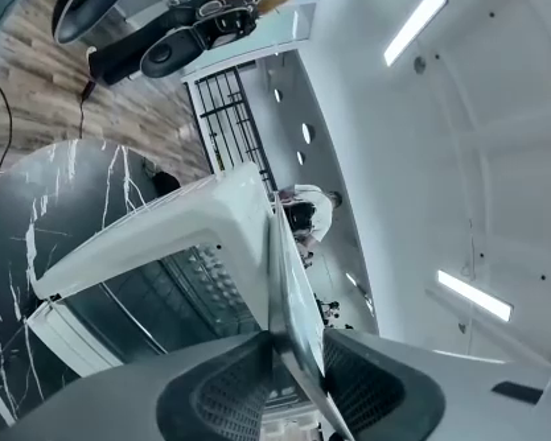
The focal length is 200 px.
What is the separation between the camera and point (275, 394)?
267 millimetres

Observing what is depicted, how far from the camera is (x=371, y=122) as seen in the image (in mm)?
3030

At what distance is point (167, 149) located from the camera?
2084 mm

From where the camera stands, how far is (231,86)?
11.161 ft

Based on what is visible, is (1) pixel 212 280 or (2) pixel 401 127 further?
(2) pixel 401 127

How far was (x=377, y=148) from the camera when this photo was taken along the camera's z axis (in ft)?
10.182

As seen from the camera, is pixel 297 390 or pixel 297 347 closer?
pixel 297 347

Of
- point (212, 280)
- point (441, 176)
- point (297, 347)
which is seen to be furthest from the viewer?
point (441, 176)

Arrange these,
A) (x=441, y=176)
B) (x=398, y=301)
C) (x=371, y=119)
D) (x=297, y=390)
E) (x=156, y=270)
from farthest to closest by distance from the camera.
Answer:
(x=398, y=301) → (x=371, y=119) → (x=441, y=176) → (x=156, y=270) → (x=297, y=390)

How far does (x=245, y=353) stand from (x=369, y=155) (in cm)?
366.8

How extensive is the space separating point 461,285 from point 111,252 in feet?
10.161

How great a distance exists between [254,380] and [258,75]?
4713 mm

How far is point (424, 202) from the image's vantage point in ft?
9.502

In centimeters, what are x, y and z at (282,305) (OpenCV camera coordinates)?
(0.3, 4.8, 10.6)

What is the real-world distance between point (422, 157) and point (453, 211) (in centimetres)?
101.8

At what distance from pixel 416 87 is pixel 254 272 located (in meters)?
3.717

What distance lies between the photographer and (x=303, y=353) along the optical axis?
0.094 m

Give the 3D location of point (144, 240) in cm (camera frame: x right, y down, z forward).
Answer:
(-8.6, 1.2, 12.0)

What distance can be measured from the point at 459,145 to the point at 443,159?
1.128 ft

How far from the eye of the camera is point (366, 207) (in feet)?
10.826

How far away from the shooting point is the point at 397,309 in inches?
140.75

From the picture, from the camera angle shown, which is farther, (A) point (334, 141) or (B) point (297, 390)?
(A) point (334, 141)

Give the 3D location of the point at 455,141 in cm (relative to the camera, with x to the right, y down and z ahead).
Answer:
(251.0, -118.3, 212.0)
